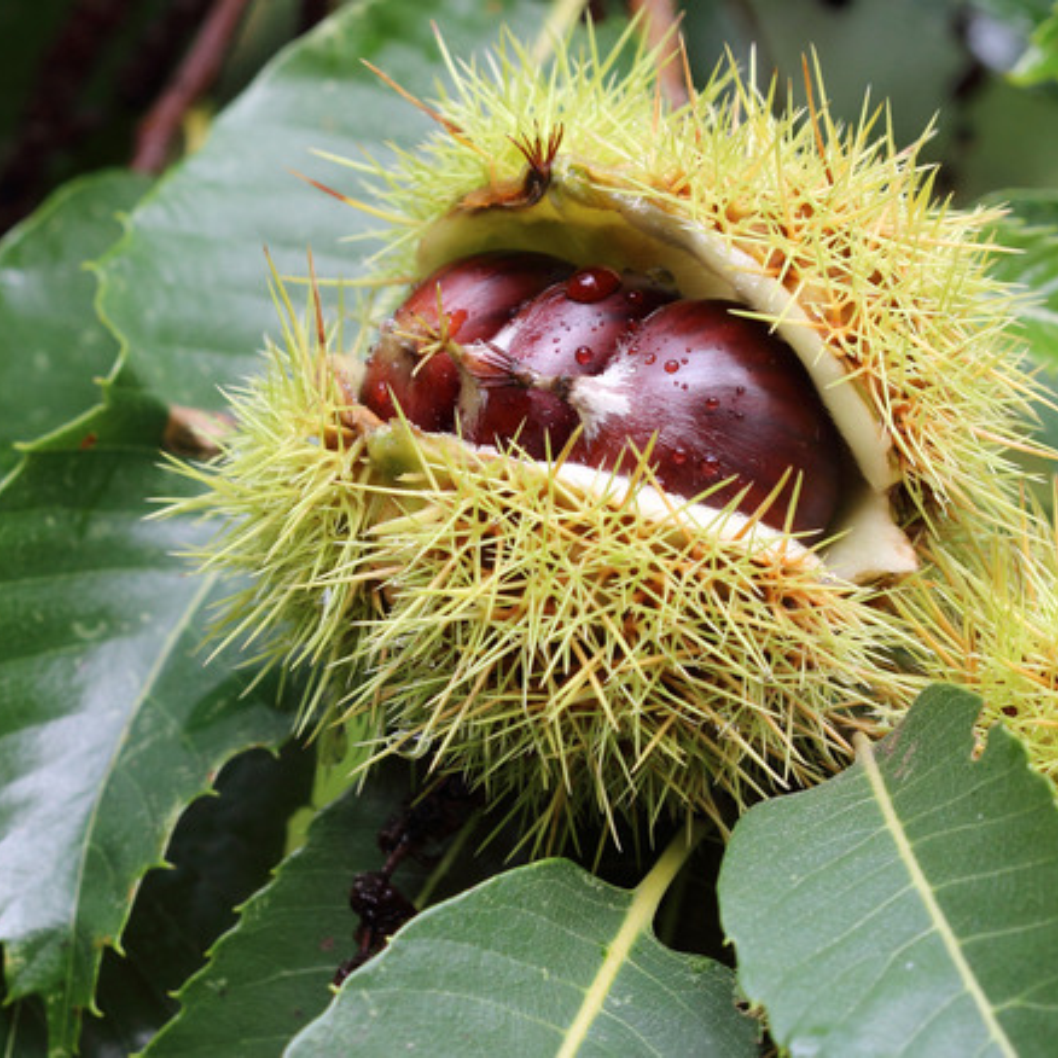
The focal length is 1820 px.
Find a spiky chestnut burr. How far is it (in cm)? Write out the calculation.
Location: (605, 559)
Edges: (365, 733), (909, 153)
Span in pixels = √((909 − 365)² + (733 − 153)²) = 795 px
Real span ≈ 7.0 cm
Depth = focal length × real span / span in pixels = 1820 × 7.0 / 795 = 16.0 cm
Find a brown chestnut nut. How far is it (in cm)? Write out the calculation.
Location: (716, 416)
Edges: (607, 363), (844, 479)
Span in pixels = √((844 − 607)² + (479 − 363)²) = 264 px
Real span ≈ 2.3 cm
Depth = focal length × real span / span in pixels = 1820 × 2.3 / 264 = 15.9 cm
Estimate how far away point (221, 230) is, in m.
0.215
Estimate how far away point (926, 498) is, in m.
0.164
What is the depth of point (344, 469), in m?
0.157
